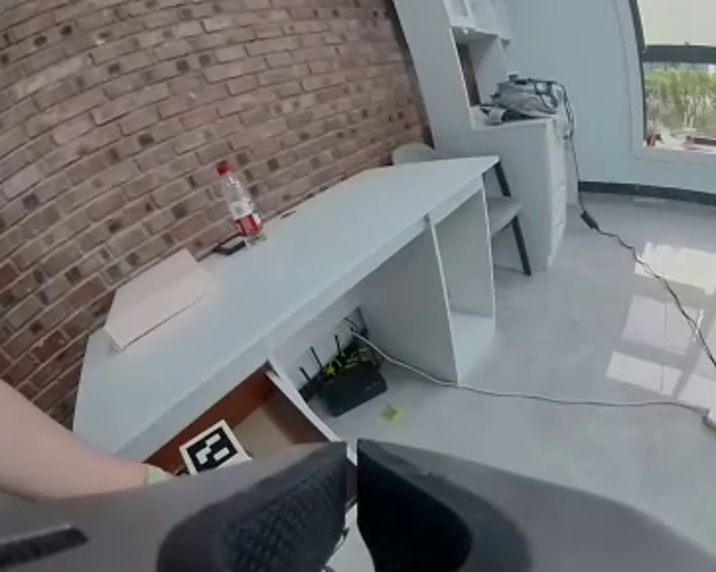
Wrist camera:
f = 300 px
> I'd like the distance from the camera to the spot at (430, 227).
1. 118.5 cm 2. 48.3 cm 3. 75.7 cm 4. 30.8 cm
3. 75.7 cm
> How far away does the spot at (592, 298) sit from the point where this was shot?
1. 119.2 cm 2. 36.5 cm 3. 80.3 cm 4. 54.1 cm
1. 119.2 cm
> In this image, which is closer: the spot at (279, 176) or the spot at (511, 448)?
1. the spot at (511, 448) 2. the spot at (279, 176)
1. the spot at (511, 448)
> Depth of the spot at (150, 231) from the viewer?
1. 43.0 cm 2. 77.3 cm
2. 77.3 cm
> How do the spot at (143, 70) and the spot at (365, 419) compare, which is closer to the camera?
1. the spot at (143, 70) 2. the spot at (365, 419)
1. the spot at (143, 70)
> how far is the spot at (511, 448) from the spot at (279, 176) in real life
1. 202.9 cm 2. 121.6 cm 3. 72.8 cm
2. 121.6 cm
